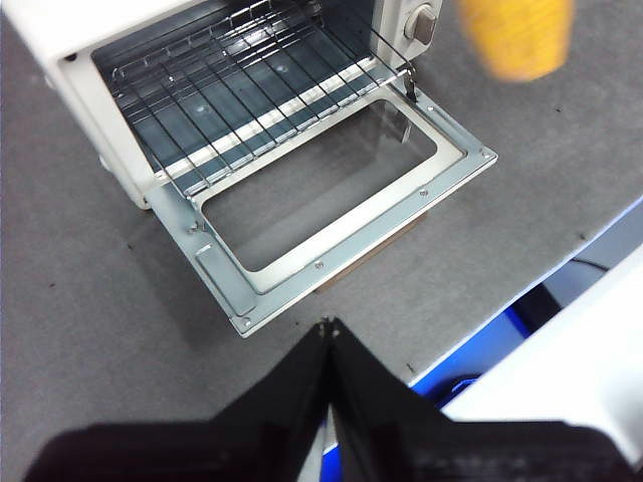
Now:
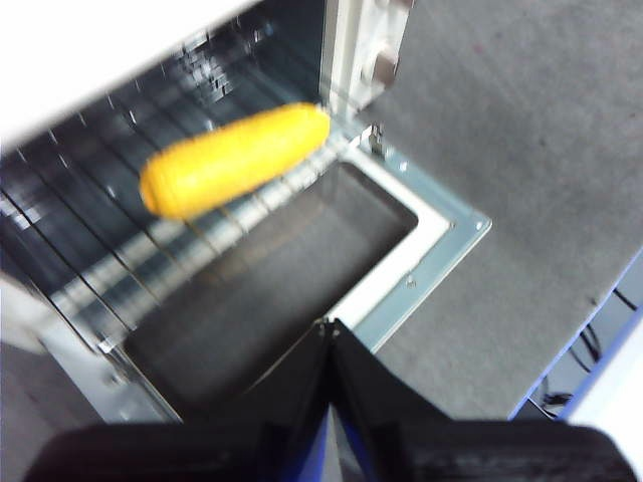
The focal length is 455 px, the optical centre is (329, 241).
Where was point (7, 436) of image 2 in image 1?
[108, 269]
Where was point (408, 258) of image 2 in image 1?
[424, 176]
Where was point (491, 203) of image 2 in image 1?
[505, 152]
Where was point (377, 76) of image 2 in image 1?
[418, 34]
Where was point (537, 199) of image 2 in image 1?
[545, 153]
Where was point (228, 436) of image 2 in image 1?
on the gripper
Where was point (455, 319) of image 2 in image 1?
[459, 235]
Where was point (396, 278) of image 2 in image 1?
[412, 189]
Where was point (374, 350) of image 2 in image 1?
[387, 236]
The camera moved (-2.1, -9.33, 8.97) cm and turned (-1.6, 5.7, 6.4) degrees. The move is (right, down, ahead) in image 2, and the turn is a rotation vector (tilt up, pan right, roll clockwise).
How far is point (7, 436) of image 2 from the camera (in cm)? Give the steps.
Same point in image 1: (108, 269)
Lens distortion: small
With the camera's turn undone = (108, 269) rotated by (1.6, -5.7, -6.4) degrees = (54, 286)
Shift in y = 286 - 436 = -150 px
Pixels from centre = 286 - 241 = 45 px
Depth = (focal length · move down - pixels from centre · move ahead) / shift = (455 · (-9.33) - 45 · 8.97) / (-150) = (-4245.15 - 403.65) / (-150) = -4648.8 / (-150) = 31.0 cm
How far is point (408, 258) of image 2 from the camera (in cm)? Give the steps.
Same point in image 1: (424, 176)
Lens distortion: small
With the camera's turn undone = (424, 176) rotated by (1.6, -5.7, -6.4) degrees = (370, 156)
Shift in y = 156 - 258 = -102 px
Pixels from centre = 156 - 241 = -85 px
Depth = (focal length · move down - pixels from centre · move ahead) / shift = (455 · (-9.33) - (-85) · 8.97) / (-102) = (-4245.15 - (-762.45)) / (-102) = -3482.7 / (-102) = 34.1 cm
